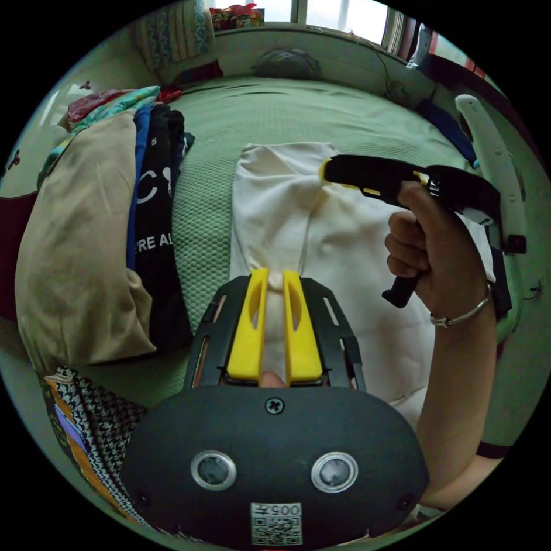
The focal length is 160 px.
Operator: Which is farther away in this picture, the surface at (200,163) or the surface at (402,251)?
Robot: the surface at (200,163)
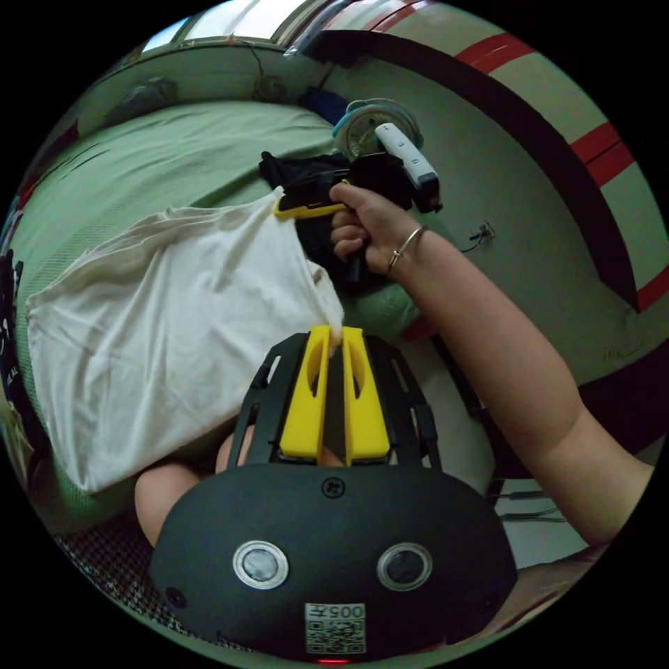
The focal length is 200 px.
Operator: Which is farther away in this picture, the surface at (178,418) or the surface at (212,244)?
Robot: the surface at (212,244)
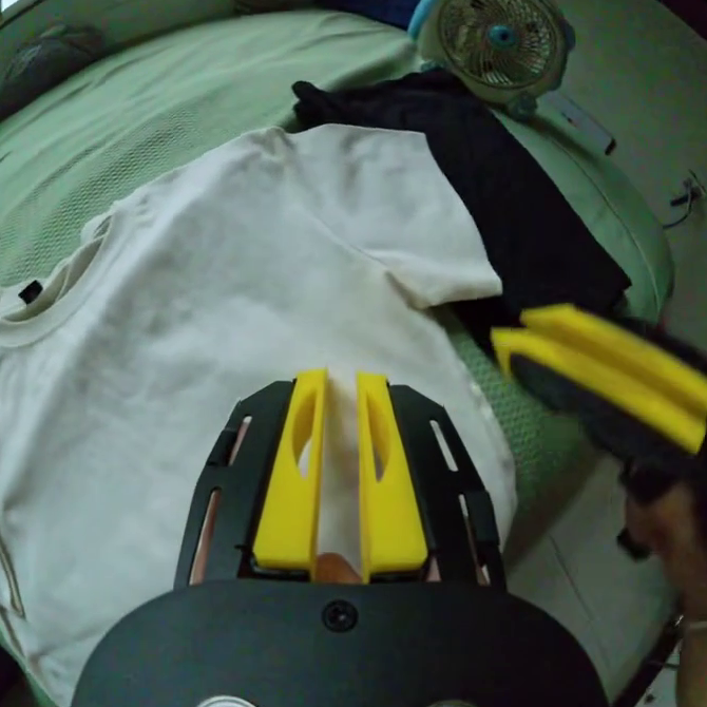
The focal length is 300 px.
Operator: Which is farther away in this picture, the surface at (491,396) or the surface at (341,445)?
Robot: the surface at (491,396)
